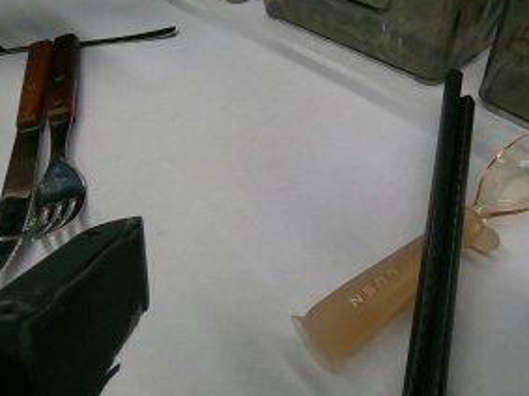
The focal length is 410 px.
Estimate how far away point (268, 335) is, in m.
0.139
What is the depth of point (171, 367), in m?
0.135
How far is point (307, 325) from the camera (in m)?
0.125
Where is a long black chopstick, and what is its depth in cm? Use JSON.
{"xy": [423, 380], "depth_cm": 11.6}
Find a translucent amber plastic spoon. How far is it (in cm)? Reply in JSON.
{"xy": [528, 172], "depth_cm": 16.7}
